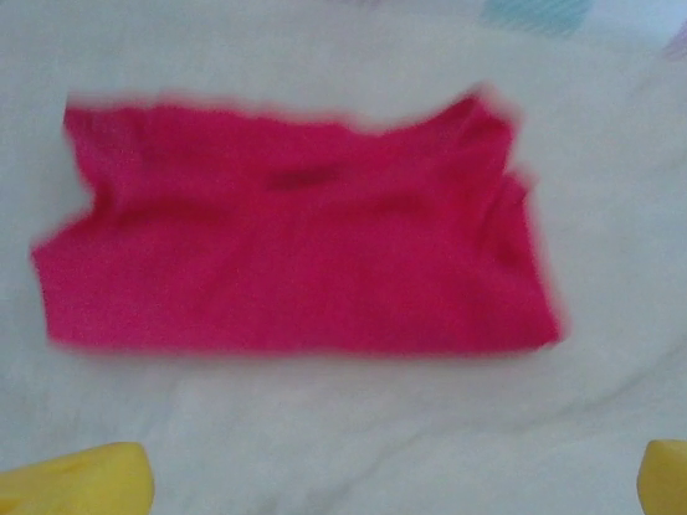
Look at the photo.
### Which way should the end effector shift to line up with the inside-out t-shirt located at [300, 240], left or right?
left

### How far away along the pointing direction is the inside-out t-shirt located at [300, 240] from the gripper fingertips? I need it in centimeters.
around 17.3 centimeters

